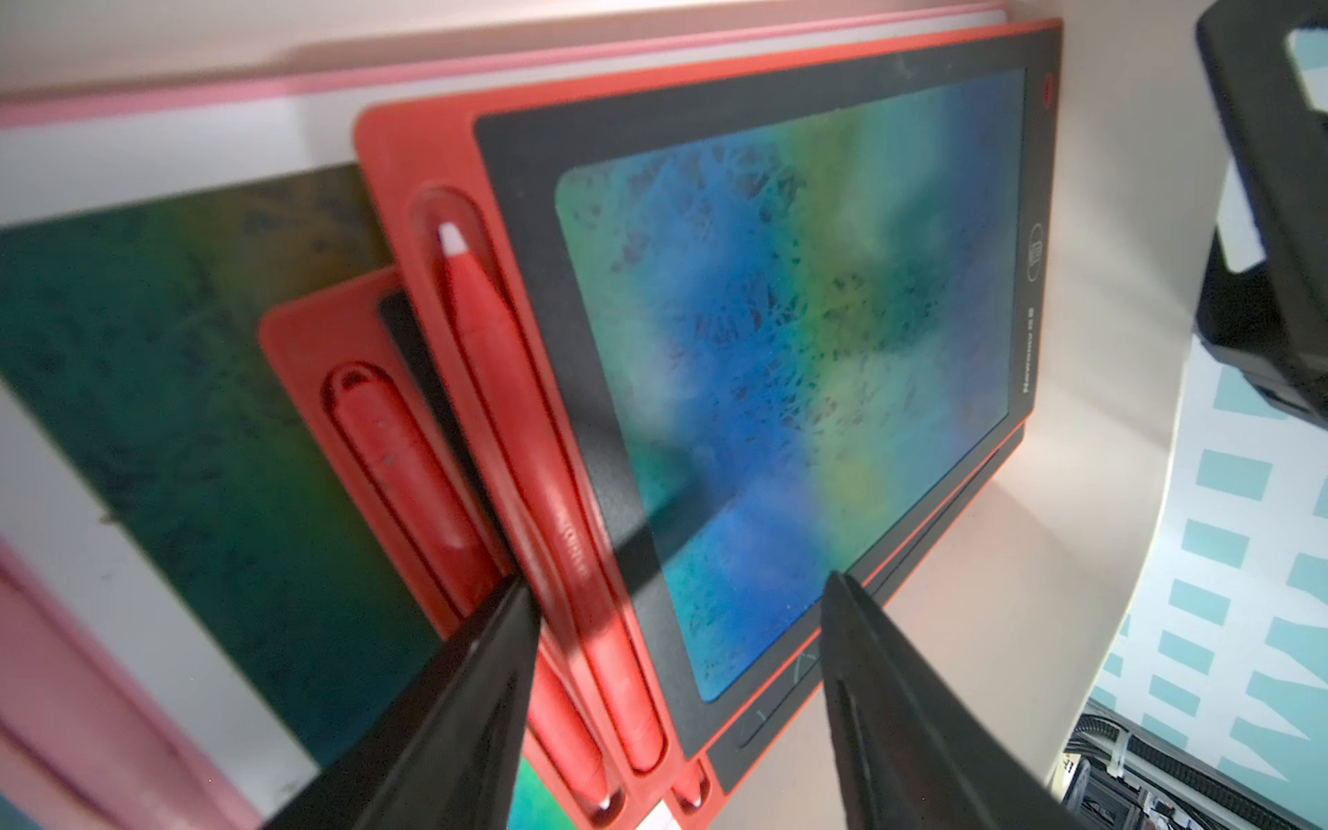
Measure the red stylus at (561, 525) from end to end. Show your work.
Real size: about 12.4 cm
Endpoints: (444, 224), (655, 766)
Apparent size = sqrt((655 - 444)^2 + (766 - 224)^2) = 582 px
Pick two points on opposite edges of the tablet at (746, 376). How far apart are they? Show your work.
Real size: about 15.0 cm
Endpoints: (706, 67), (784, 669)
Apparent size = sqrt((784 - 706)^2 + (669 - 67)^2) = 607 px
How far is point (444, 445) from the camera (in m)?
0.086
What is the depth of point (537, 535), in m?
0.089
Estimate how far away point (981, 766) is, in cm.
5.6
